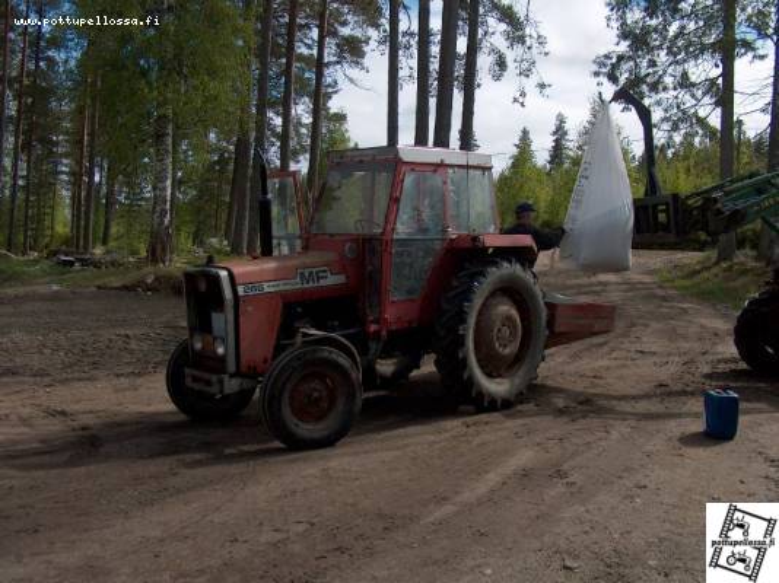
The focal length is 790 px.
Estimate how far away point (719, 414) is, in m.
6.336
